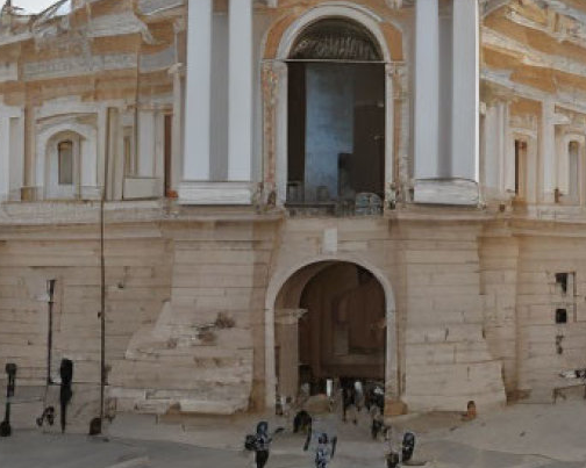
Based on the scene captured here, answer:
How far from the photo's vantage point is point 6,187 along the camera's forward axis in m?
33.2

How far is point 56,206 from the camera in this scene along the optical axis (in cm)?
3082

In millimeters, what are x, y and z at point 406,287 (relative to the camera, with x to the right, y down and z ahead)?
(2778, 1306, 23802)

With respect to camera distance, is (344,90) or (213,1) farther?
(344,90)

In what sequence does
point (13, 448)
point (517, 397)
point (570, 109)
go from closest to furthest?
point (13, 448) < point (517, 397) < point (570, 109)

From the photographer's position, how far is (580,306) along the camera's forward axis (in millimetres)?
29570

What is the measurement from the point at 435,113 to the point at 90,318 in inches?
484

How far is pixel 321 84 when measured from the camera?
3005 cm

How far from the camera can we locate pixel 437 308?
2389 cm

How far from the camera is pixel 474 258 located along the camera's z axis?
2442 centimetres

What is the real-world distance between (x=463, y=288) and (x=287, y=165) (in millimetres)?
6863

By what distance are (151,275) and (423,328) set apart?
8.75m

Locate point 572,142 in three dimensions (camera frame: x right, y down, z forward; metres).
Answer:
(9.84, -3.22, 33.58)

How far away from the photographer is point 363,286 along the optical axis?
29.3 metres

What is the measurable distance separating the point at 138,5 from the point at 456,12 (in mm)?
11339

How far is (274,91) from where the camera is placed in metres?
25.8

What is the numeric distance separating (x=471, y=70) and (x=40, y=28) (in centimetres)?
1530

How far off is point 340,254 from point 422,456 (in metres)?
5.94

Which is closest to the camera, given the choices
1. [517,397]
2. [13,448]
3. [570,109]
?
[13,448]

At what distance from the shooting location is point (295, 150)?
2985 centimetres

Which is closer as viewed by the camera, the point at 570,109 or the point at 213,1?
the point at 213,1

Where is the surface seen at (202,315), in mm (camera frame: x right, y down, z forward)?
(-2180, 1974, 24199)

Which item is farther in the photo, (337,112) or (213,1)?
(337,112)
